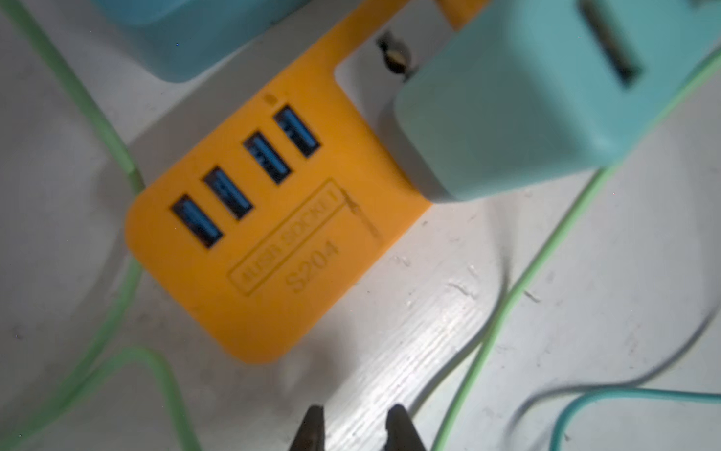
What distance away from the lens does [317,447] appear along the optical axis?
78 millimetres

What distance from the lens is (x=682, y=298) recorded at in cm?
14.8

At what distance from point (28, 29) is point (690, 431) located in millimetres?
289

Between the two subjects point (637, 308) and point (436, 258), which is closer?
point (436, 258)

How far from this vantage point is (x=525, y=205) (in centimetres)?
12.9

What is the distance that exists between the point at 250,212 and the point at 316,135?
25 mm

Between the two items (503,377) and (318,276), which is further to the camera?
(503,377)

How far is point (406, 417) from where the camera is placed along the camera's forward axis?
86mm

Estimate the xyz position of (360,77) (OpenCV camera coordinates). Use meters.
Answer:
(0.000, -0.036, 0.087)

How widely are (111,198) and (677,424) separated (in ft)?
0.79

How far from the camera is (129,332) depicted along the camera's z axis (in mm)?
100

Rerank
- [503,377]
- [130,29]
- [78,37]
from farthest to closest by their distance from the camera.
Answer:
[503,377] → [78,37] → [130,29]

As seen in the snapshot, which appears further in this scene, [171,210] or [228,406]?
[228,406]

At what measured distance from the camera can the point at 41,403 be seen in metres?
0.10

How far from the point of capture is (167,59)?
0.294ft

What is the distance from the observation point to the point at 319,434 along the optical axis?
0.270 ft

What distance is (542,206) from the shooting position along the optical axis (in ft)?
0.43

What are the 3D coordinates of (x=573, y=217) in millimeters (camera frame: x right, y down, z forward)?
(86, -3, 135)

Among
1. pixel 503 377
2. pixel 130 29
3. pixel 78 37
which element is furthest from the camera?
pixel 503 377

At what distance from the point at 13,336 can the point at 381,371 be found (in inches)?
4.43

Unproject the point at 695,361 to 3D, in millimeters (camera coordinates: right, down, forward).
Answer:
(152, 58, 151)
